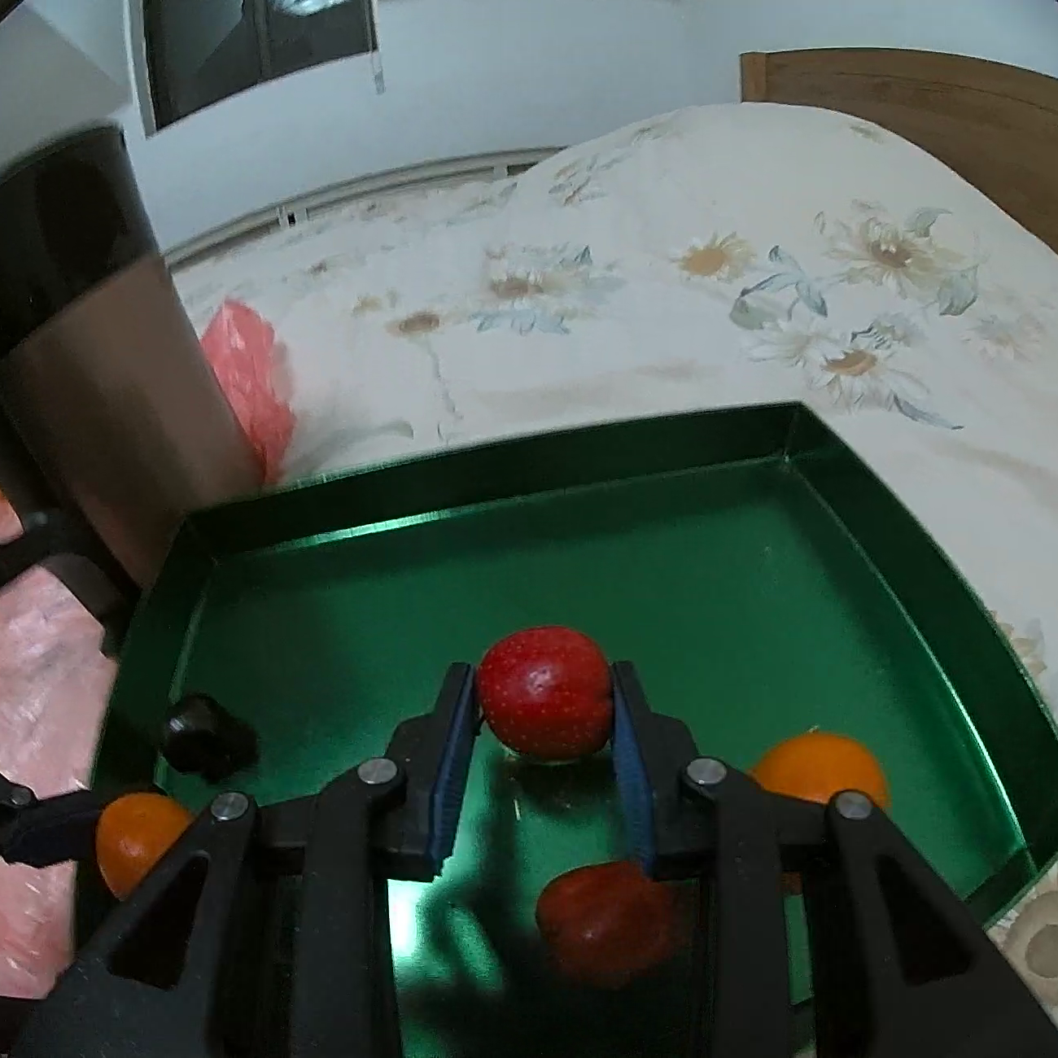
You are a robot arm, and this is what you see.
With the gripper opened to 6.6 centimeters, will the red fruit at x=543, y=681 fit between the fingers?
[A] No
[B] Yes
[B] Yes
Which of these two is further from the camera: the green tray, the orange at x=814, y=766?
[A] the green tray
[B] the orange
[A] the green tray
